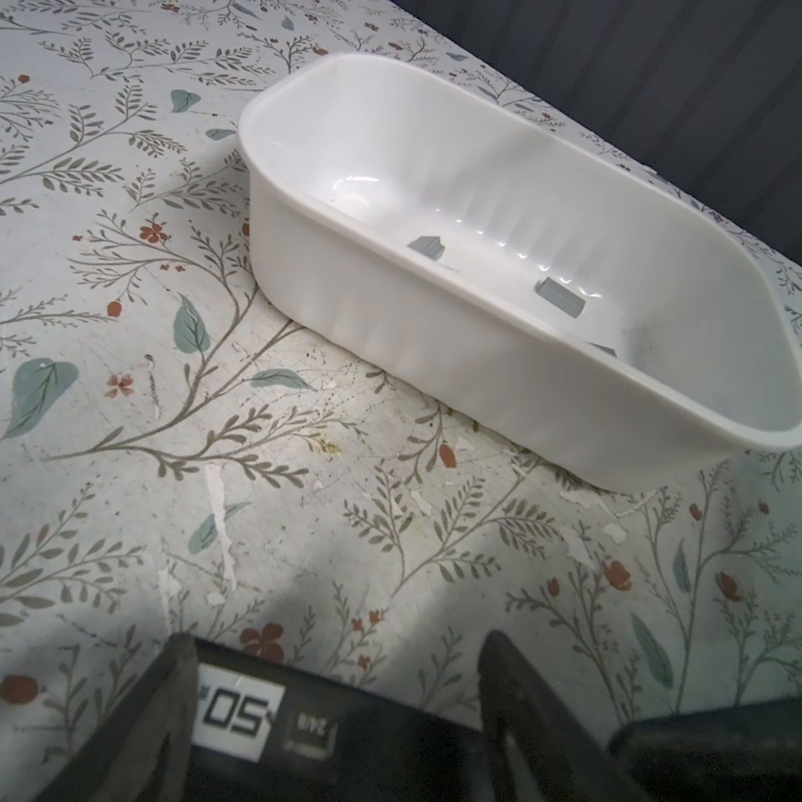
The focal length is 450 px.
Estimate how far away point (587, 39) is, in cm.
49.9
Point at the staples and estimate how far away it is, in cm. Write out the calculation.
Pixel: (559, 299)
Edge pixels: (539, 283), (582, 310)
Span in pixels = √((582 − 539)² + (310 − 283)²) = 51 px
True span ≈ 2.9 cm
Distance from the camera = focal length × true span ÷ span in pixels = 450 × 2.9 ÷ 51 = 25.6 cm
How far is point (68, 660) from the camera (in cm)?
12.2
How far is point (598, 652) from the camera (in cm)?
16.2
